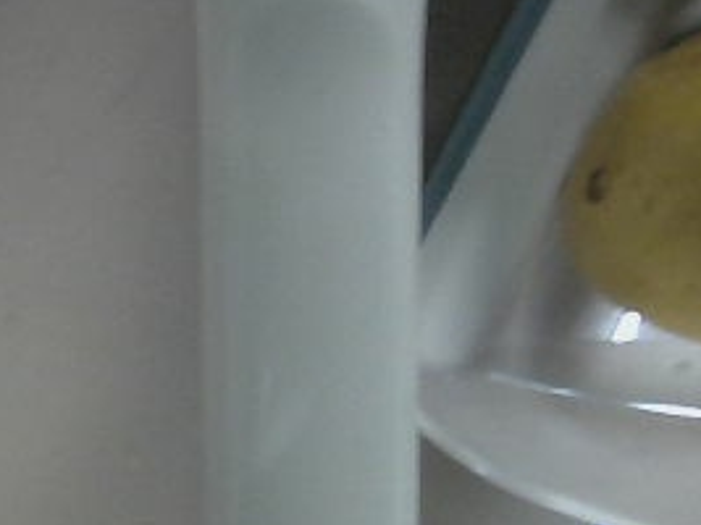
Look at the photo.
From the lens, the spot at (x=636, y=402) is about 27.4 cm away.
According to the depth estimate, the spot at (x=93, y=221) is 21.9 cm from the camera.
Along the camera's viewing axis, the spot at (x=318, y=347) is 12.8 cm out.
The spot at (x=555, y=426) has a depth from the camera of 26.7 cm.
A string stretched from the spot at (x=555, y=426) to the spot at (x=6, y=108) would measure 13.3 cm.
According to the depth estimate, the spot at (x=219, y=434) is 13.2 cm from the camera.
